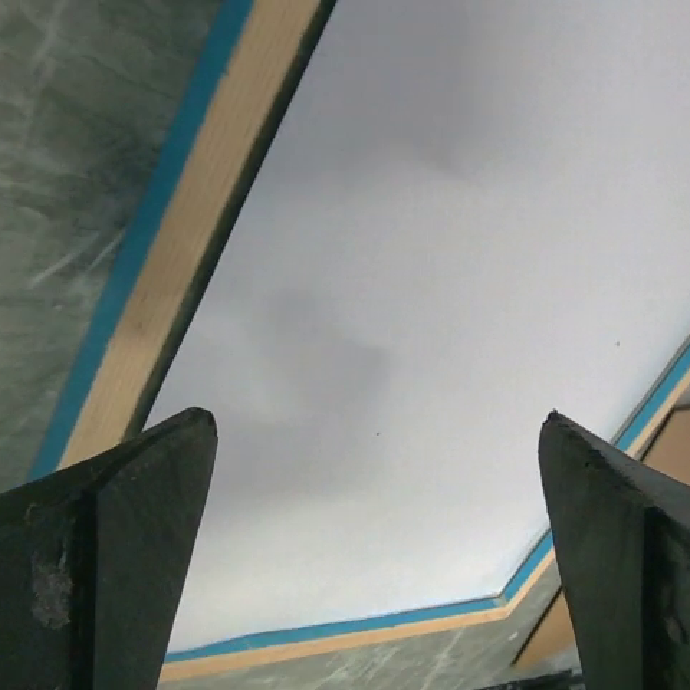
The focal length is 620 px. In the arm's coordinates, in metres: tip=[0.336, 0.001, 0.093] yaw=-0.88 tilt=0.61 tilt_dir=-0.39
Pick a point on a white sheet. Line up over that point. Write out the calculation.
White sheet: at (542, 158)
Where the gripper would land: (251, 276)
Error right in the picture ≈ 0.122 m
Error up in the picture ≈ 0.021 m
Picture right, in the arm's axes = (cos(yaw), sin(yaw)) = (cos(-0.88), sin(-0.88)) = (0.637, -0.771)
Picture up, in the arm's axes = (-sin(yaw), cos(yaw)) = (0.771, 0.637)
Move = error right × picture right + error up × picture up = 0.122 × (0.637, -0.771) + 0.021 × (0.771, 0.637) = (0.094, -0.081) m
Target = tip + move = (0.336, 0.001) + (0.094, -0.081) = (0.430, -0.080) m
Length of the move = √(0.094² + (-0.081)²) = 0.124 m
Lined up before the move (within 0.02 m)? 0.124 ≥ 0.02, so no
